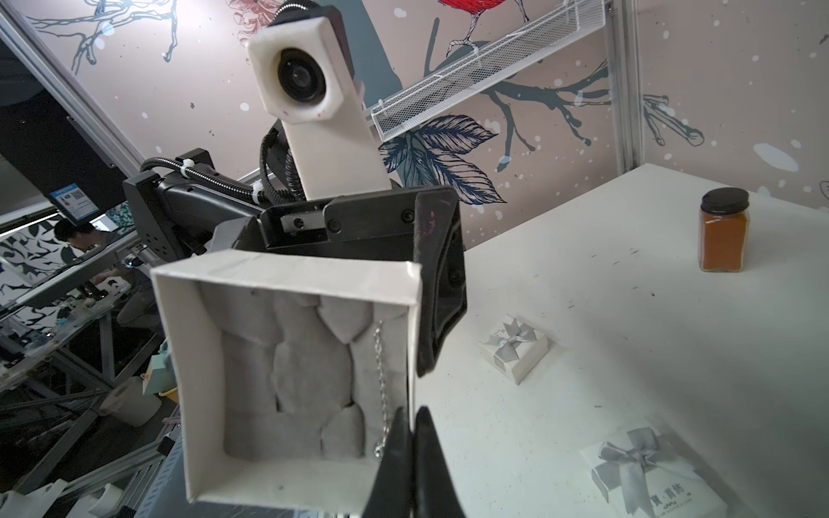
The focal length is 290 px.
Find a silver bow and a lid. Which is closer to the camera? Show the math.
Silver bow: at (519, 333), depth ≈ 43.5 cm
Lid: at (726, 200), depth ≈ 37.0 cm
Compare the depths: 37.0 < 43.5
Closer to the camera: lid
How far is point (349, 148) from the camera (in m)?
0.154
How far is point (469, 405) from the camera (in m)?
0.428
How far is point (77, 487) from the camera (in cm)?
65.3
